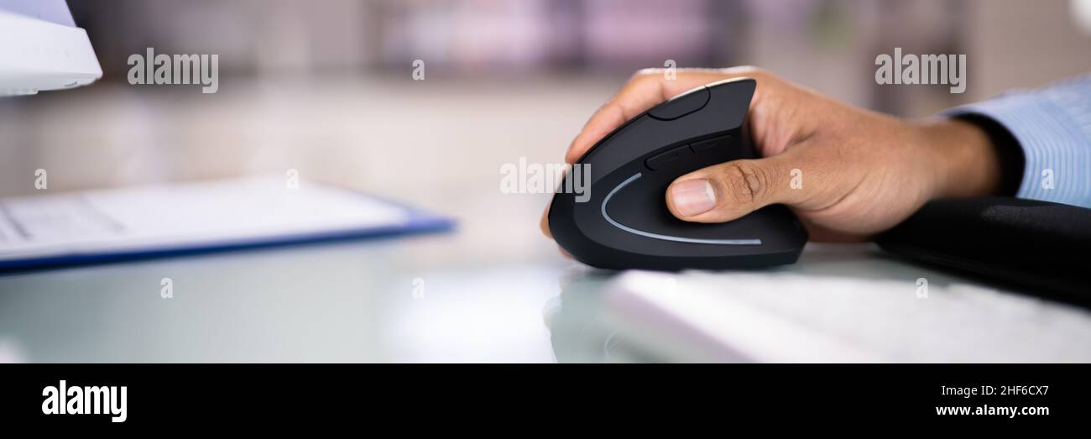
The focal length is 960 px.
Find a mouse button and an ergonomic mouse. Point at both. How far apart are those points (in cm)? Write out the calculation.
Mouse button: at (681, 105), depth ≈ 44.7 cm
Ergonomic mouse: at (644, 181), depth ≈ 44.1 cm
Difference across the image ≈ 4.0 cm
Depth difference = 44.7 − 44.1 = 0.6 cm
Straight-line distance = √(difference across the image² + depth difference²) = √(4.0² + 0.6²) = 4.0 cm
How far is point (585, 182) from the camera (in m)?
0.436
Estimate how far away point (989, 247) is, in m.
0.398
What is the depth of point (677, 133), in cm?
44.2
